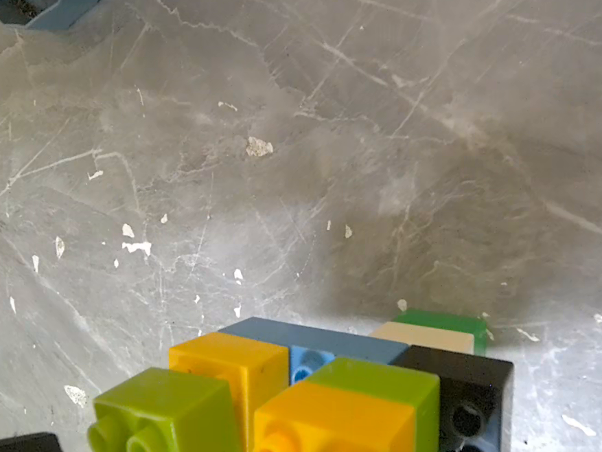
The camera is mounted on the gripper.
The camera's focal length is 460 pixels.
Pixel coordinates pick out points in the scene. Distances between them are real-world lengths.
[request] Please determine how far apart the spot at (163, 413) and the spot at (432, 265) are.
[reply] 102mm
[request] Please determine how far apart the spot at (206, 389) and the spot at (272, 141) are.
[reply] 109mm
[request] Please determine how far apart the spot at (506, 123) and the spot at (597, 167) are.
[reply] 31mm
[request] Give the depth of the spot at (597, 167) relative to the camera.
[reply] 136mm
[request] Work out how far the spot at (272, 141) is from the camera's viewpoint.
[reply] 198mm
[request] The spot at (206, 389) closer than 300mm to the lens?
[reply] yes
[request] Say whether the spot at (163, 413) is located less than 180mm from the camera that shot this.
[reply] yes
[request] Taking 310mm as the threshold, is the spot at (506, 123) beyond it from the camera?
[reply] no
